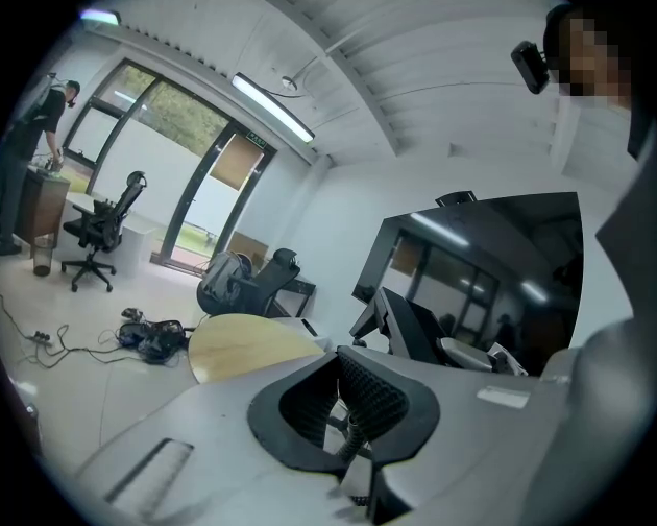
(1) the surface at (270, 320) further than 400 mm from cam
Solution: yep
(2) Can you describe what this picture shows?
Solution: A tilted fisheye view of a bright white room with a dark gripper in the foreground, a large black screen, office chairs, cables and bags on the floor, tall glass doors, and a person standing at the far left.
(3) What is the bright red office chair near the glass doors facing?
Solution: The office chair near the glass doors is black, not red.
(4) Range to the surface at (224, 267)?
Solution: approx. 1016 mm
